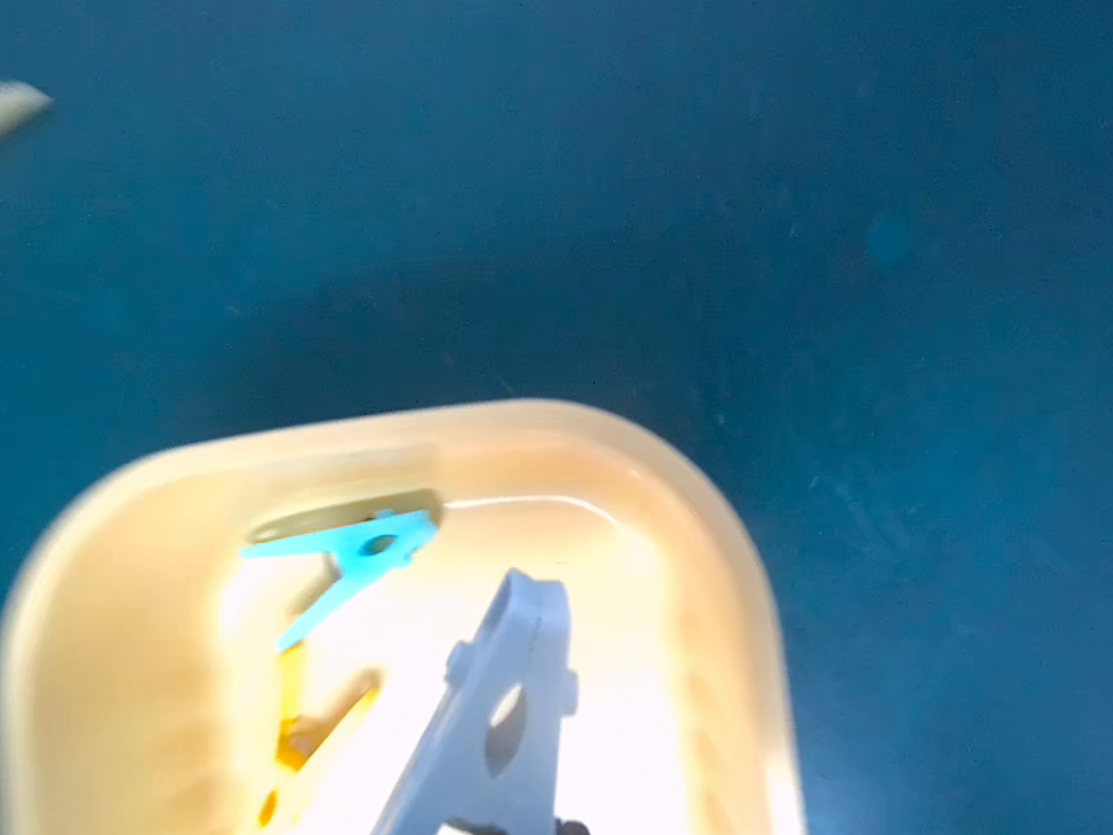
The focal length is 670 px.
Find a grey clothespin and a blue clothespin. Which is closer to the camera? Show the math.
Grey clothespin: pixel (478, 774), depth: about 8.5 cm
Blue clothespin: pixel (372, 546), depth: about 20.6 cm
Comparison: 8.5 < 20.6
Closer to the camera: grey clothespin
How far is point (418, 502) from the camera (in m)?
0.21
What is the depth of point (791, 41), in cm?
20.4
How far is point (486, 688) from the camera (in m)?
0.09
